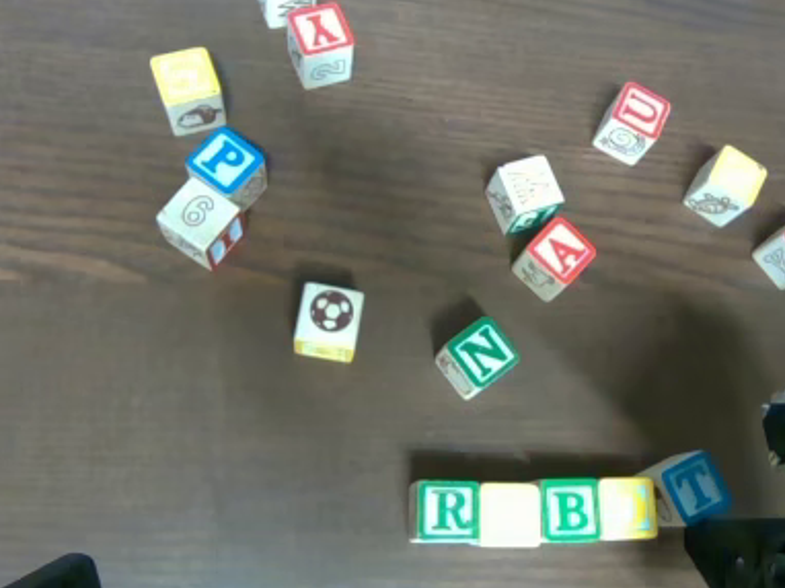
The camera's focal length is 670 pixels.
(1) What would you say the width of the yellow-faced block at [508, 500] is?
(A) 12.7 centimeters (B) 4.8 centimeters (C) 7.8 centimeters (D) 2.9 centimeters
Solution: D
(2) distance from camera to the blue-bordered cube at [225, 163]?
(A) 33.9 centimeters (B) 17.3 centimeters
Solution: A
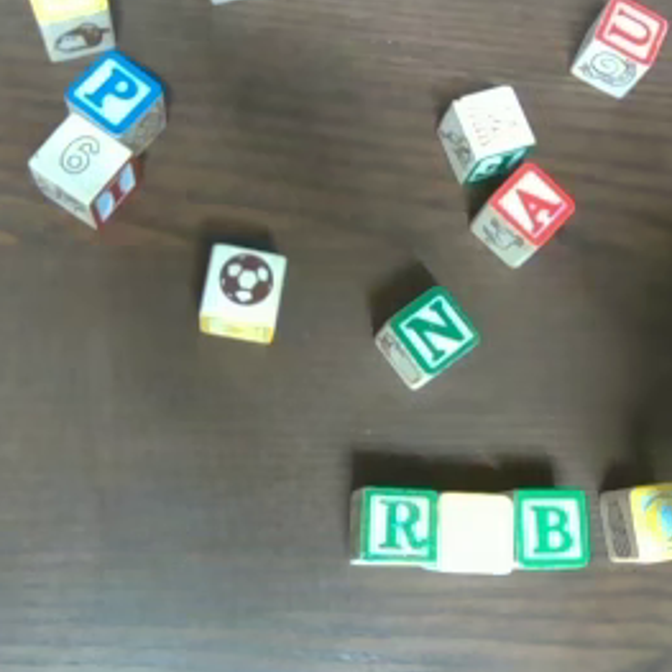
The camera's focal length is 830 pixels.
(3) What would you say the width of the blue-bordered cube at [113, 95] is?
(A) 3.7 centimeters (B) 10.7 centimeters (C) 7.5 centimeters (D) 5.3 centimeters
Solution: A
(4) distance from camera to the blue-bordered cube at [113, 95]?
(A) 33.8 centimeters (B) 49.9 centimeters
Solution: A
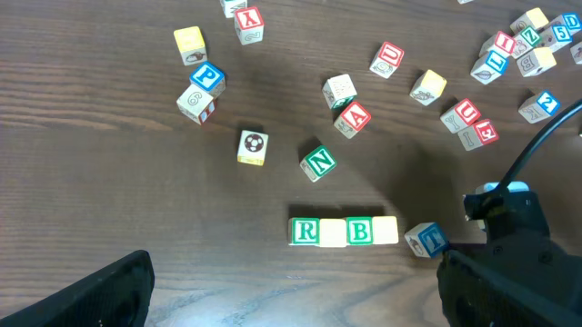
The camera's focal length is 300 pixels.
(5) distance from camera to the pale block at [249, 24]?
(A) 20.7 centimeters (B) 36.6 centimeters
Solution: B
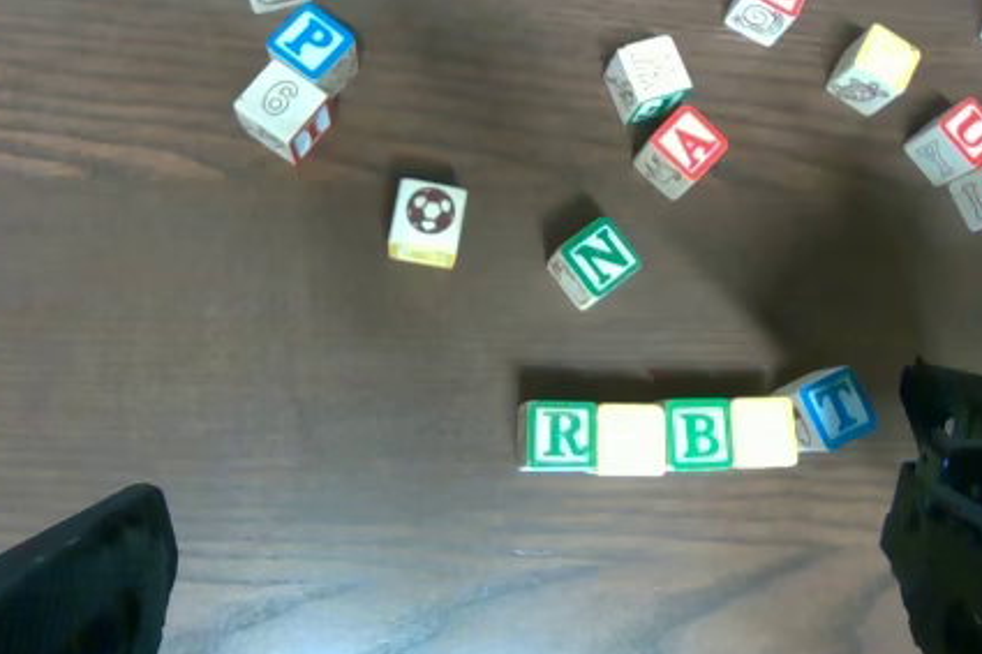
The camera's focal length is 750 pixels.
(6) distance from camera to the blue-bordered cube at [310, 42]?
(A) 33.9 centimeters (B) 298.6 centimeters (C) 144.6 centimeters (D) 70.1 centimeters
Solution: A
